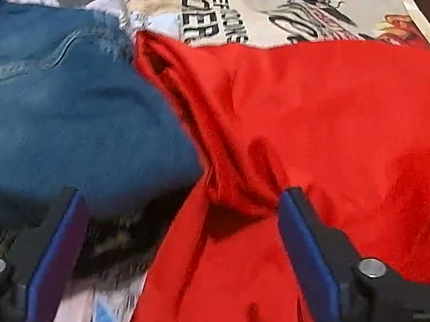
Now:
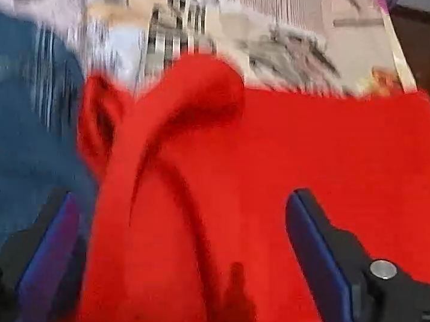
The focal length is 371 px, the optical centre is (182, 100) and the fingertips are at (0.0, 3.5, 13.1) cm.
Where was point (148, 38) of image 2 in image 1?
[182, 18]
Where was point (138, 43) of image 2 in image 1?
[175, 23]
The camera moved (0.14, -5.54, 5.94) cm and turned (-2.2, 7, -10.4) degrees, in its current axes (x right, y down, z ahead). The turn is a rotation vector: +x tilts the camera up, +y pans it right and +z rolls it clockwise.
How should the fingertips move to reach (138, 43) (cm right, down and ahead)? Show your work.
Match in image 1: (175, 23)
Lens distortion: small
Corrected for the turn = (175, 23) rotated by (2.2, -7, 10.4) degrees = (145, 3)
Parallax in y = 3 - 43 = -40 px
Pixels from centre = 3 - 100 = -97 px
Depth = (focal length × move down - pixels from centre × move ahead) / parallax = (371 × (-5.54) - (-97) × 5.94) / (-40) = (-2055.34 - (-576.18)) / (-40) = -1479.16 / (-40) = 37.0 cm
Right of the camera ≈ -4.5 cm
Down from the camera ≈ -5.8 cm
From the fingertips = (right, down, depth) - fingertips = (-4.5, -5.8, 37.0) - (0.0, 3.5, 13.1) = (-4.5, -9.3, 23.9) cm
Would closing now pinch that exact spot? no
